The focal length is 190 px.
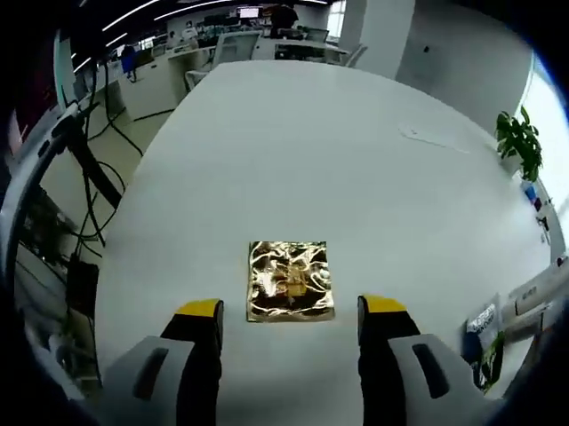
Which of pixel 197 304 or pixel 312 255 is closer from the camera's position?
pixel 197 304

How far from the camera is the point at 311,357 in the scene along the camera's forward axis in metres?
0.105

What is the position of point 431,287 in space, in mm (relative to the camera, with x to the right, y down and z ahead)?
(140, 74, 134)

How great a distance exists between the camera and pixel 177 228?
15.6cm

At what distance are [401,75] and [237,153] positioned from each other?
368.1 cm

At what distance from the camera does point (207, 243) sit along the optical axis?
15.0cm

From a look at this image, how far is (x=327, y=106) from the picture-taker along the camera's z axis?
1.044ft

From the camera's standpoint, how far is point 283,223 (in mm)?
167

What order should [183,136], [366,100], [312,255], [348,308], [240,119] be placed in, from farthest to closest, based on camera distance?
[366,100] → [240,119] → [183,136] → [312,255] → [348,308]

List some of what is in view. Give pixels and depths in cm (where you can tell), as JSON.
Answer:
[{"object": "white table", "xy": [293, 141], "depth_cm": 23.7}, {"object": "gold foil sachet", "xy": [289, 280], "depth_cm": 13.8}, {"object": "green-and-black pouch", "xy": [485, 342]}]

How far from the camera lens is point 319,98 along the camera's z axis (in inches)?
13.29

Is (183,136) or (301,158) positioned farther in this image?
(183,136)

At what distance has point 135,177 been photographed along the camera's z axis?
7.47 inches

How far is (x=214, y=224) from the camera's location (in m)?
0.162

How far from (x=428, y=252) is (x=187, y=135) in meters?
0.353

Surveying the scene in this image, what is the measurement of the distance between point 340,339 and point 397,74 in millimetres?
3838

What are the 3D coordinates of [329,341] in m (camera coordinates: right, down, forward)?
(0.030, 0.094, 0.112)

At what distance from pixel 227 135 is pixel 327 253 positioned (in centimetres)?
20.6
